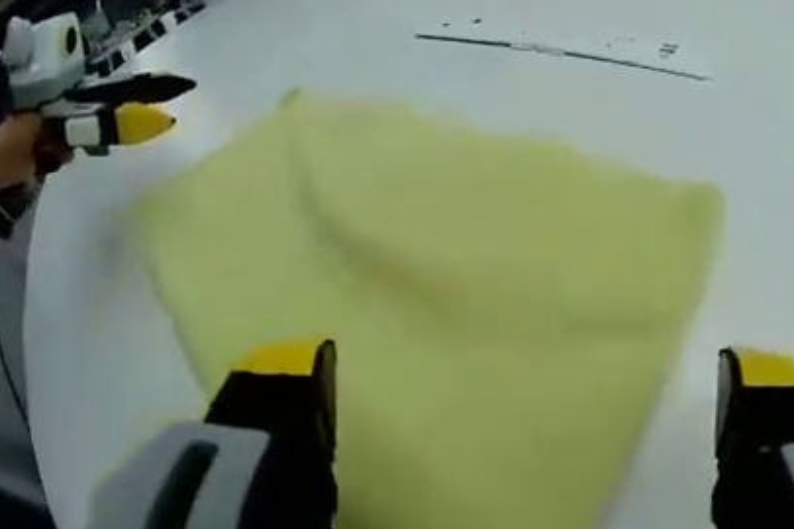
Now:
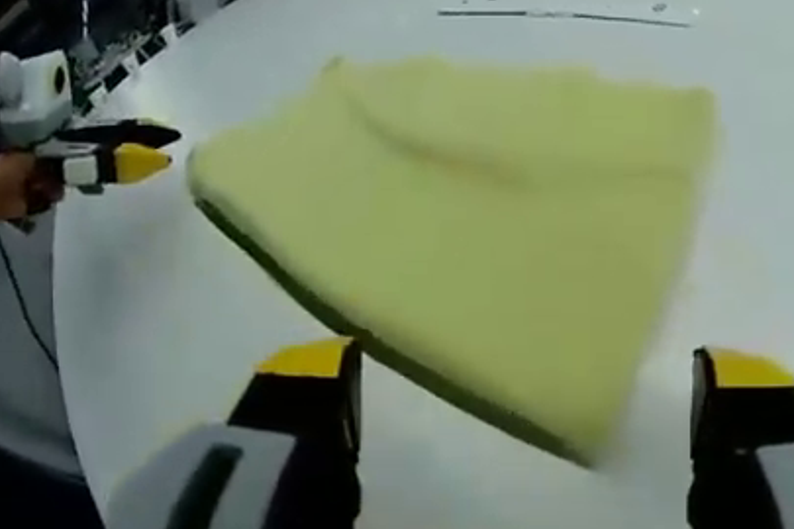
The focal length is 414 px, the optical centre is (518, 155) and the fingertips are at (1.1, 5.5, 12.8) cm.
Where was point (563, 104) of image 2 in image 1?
[528, 195]
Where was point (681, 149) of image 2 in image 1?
[667, 275]
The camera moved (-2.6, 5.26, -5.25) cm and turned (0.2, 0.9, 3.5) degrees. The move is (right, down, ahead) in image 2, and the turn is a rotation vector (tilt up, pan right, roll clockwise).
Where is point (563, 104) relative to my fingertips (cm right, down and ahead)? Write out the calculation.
Same point in image 1: (528, 195)
Lens distortion: small
With the camera's turn undone = (528, 195) rotated by (-0.2, -0.9, -3.5) degrees = (524, 196)
Shift in y = 196 − 104 = 92 px
Pixels from centre = 196 − 155 = 41 px
Depth = (focal length × move down − pixels from centre × move ahead) / shift = (414 × 5.26 − 41 × (-5.25)) / 92 = (2177.64 − (-215.25)) / 92 = 2392.89 / 92 = 26.0 cm
Right of the camera = (x − centre x) × depth / focal length = (563 − 518) × 26.0 / 414 = 2.8 cm
Down from the camera = (y − centre y) × depth / focal length = (104 − 155) × 26.0 / 414 = -3.2 cm
Offset = (right, down, depth) − fingertips = (2.8, -3.2, 26.0) − (1.1, 5.5, 12.8) = (1.7, -8.7, 13.2) cm
If I closed now, would that point be between the fingertips? no
